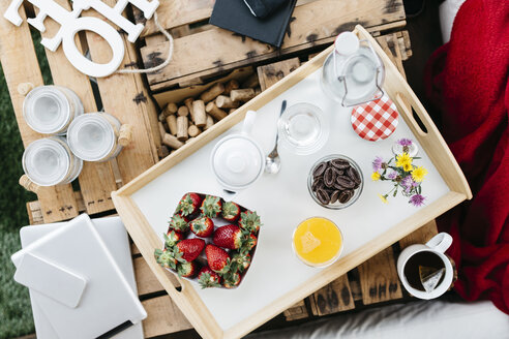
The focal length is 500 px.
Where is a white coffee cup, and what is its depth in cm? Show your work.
Location: (437, 250)
Edge pixels: (416, 297), (441, 233)
Span in pixels = sqrt((441 - 416)**2 + (297 - 233)**2) = 69 px
Real span ~ 11.7 cm
Depth = focal length * real span / span in pixels = 500 * 11.7 / 69 = 84.8 cm
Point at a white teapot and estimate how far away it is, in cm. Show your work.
Location: (238, 158)
Edge pixels: (230, 191), (251, 111)
Span in pixels = sqrt((251 - 230)**2 + (191 - 111)**2) = 83 px
Real span ~ 13.1 cm
Depth = focal length * real span / span in pixels = 500 * 13.1 / 83 = 78.9 cm
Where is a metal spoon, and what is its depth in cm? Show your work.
Location: (274, 155)
Edge pixels: (271, 174), (283, 100)
Span in pixels = sqrt((283 - 271)**2 + (174 - 100)**2) = 75 px
Real span ~ 12.6 cm
Depth = focal length * real span / span in pixels = 500 * 12.6 / 75 = 84.0 cm
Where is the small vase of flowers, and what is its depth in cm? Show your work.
Location: (401, 175)
Edge pixels: (391, 158), (419, 206)
Span in pixels = sqrt((419 - 391)**2 + (206 - 158)**2) = 56 px
Real span ~ 8.8 cm
Depth = focal length * real span / span in pixels = 500 * 8.8 / 56 = 78.6 cm
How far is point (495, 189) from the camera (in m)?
0.953
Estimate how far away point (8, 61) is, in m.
0.977
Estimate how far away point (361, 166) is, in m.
0.851
